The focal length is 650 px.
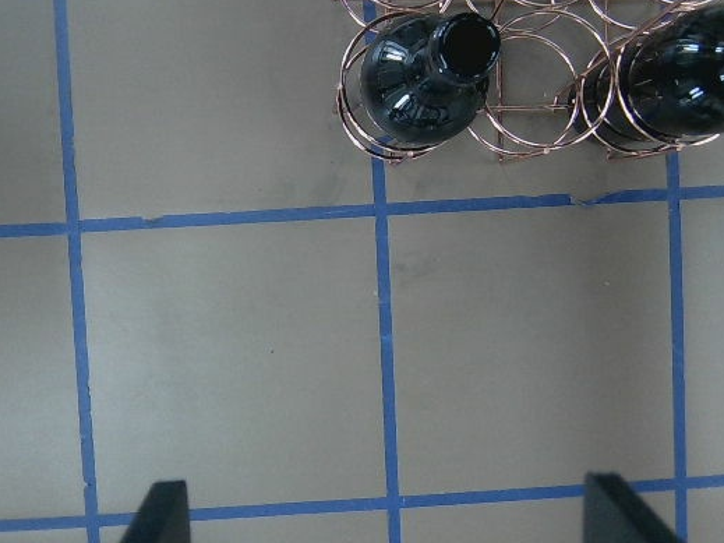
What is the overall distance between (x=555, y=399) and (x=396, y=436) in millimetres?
133

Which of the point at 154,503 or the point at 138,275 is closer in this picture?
the point at 154,503

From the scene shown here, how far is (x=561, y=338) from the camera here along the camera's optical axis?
53.8cm

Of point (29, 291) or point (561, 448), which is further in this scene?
point (561, 448)

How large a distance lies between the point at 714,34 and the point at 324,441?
15.34 inches

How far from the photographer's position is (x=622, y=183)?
0.532 meters

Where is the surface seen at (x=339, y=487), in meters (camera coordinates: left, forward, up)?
(0.018, 0.536, -0.177)

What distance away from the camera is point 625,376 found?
54.4 centimetres

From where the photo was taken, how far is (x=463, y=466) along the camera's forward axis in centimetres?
54.1

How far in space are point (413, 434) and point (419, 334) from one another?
0.271 feet

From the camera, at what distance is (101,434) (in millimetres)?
521

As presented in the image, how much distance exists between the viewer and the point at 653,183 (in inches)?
21.00

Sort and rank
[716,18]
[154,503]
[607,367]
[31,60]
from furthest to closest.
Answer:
[607,367] → [31,60] → [716,18] → [154,503]

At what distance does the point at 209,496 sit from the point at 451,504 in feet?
0.649

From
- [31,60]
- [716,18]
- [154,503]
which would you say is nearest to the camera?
[154,503]

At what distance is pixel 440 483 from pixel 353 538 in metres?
0.084

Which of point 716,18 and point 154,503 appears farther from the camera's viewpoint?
point 716,18

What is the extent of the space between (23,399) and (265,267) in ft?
0.733

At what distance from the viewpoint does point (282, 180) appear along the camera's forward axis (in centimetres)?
51.4

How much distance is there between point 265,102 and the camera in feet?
1.667

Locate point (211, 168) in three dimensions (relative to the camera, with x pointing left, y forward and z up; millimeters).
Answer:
(120, 509, 82)

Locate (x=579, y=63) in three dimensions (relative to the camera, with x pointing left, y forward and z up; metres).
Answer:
(-0.174, 0.522, 0.166)

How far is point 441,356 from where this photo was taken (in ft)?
1.748
